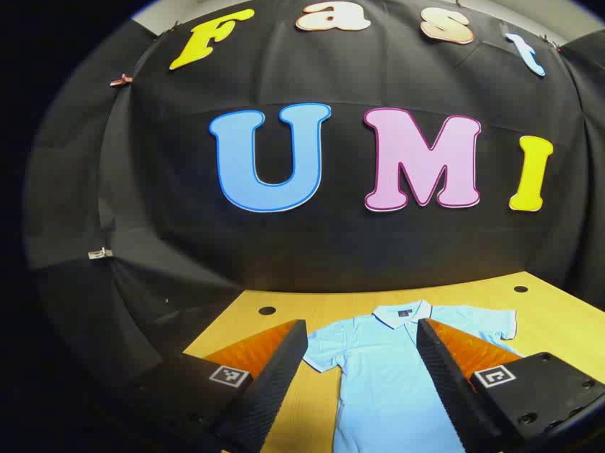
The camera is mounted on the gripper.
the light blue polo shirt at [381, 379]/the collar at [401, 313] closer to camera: The light blue polo shirt.
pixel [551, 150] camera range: 39.2 centimeters.
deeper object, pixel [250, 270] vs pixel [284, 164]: Pixel [250, 270].
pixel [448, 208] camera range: 55.6 centimeters.
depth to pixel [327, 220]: 62.3 centimeters.
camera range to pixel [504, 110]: 42.2 centimeters.
